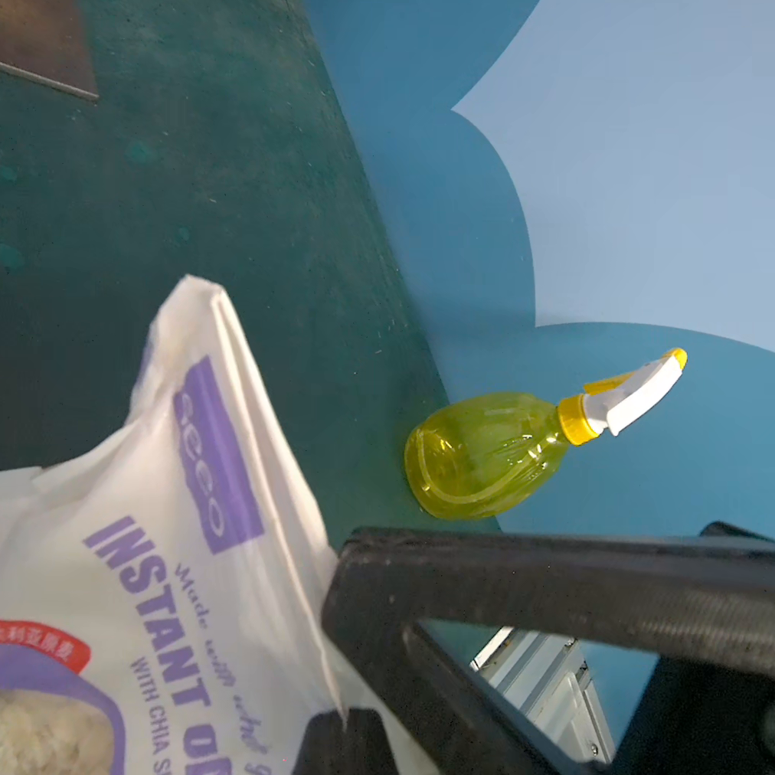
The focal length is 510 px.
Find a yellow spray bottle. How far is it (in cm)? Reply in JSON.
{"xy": [490, 448], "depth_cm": 38.2}
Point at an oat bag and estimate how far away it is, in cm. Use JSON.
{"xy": [117, 668], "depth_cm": 11.3}
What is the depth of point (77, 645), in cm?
11.4
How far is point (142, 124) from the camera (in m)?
0.326
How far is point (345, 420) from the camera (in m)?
0.385
